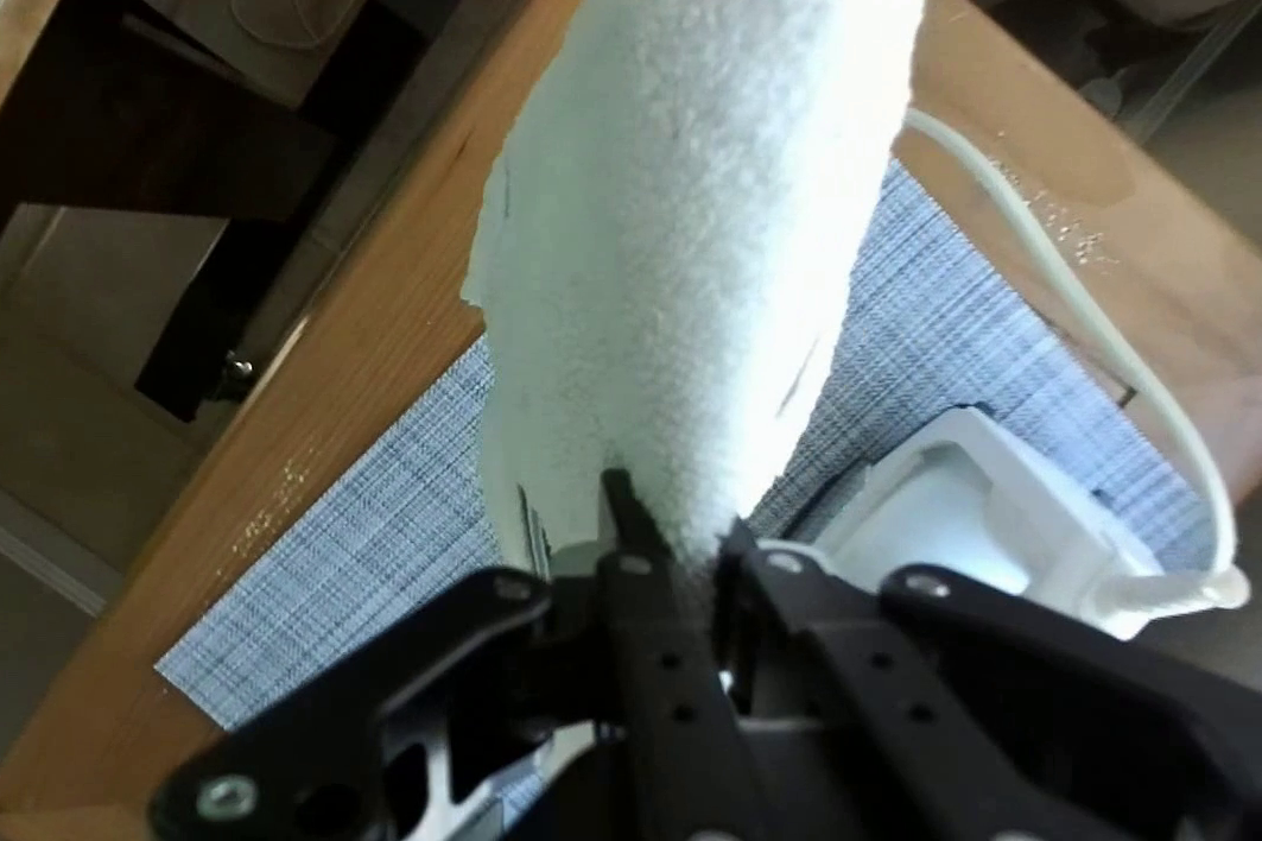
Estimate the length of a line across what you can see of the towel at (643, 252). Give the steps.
Physical size ≈ 7.9 cm
Endpoints: (483, 206), (844, 311)
Size in pixels = sqrt((844 - 483)^2 + (311 - 206)^2) = 376 px
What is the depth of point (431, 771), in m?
0.10
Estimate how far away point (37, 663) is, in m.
0.95
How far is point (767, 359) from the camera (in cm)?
16.1
